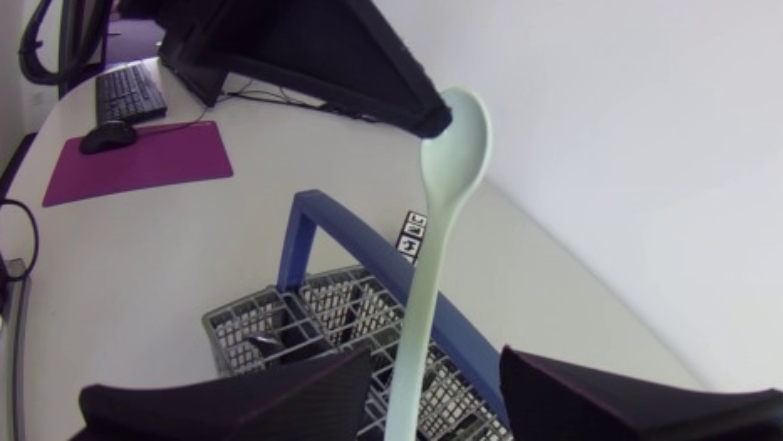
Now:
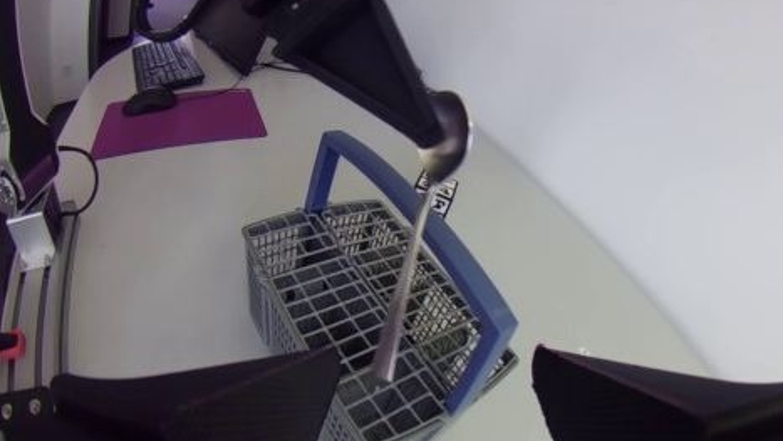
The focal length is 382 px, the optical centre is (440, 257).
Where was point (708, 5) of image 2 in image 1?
[710, 21]
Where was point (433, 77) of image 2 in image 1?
hidden
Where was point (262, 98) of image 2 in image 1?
[228, 131]
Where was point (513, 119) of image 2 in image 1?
[500, 148]
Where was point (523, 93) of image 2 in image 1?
[511, 119]
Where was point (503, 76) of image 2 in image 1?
[488, 101]
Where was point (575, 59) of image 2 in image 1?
[567, 82]
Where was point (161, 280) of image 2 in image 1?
[120, 360]
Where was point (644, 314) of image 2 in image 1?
[652, 353]
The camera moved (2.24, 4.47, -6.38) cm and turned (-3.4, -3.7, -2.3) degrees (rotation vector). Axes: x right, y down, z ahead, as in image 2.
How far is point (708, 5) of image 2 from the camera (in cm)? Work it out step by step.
Match in image 1: (710, 21)
Lens distortion: too large to triangulate
Depth ≈ 44.5 cm
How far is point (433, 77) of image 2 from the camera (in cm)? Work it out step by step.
Match in image 1: hidden, so can't triangulate
Depth ≈ 107.3 cm
